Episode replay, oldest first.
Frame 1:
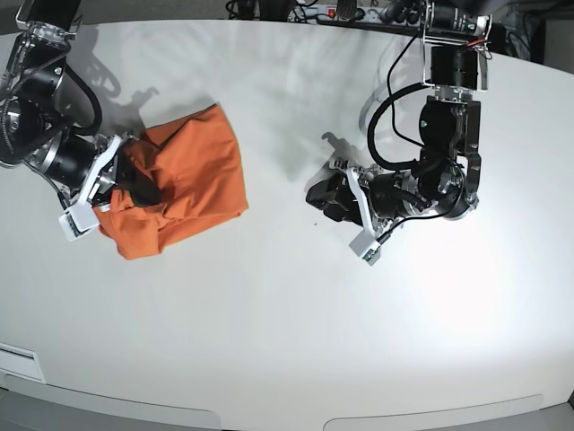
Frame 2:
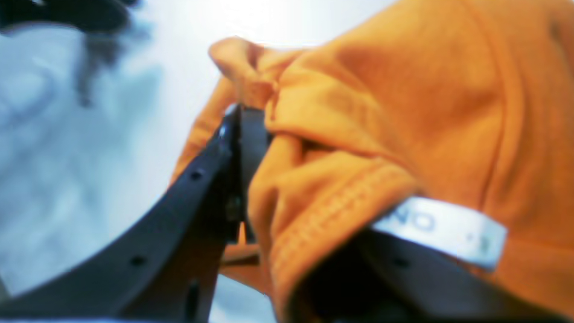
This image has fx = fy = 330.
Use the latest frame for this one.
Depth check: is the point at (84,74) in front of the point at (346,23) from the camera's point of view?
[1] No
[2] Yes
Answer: 1
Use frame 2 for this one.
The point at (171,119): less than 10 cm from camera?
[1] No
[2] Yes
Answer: 1
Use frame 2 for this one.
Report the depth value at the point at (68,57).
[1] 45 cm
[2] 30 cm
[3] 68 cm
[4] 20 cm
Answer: 2
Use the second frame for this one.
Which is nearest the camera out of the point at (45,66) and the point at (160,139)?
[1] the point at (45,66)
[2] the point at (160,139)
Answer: 2
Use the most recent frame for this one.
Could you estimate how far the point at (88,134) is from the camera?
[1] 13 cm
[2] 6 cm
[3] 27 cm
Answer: 3
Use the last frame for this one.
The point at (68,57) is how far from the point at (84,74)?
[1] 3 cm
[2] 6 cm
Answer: 1
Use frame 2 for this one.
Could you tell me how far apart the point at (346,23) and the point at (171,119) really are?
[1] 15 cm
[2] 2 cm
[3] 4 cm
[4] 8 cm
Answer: 1
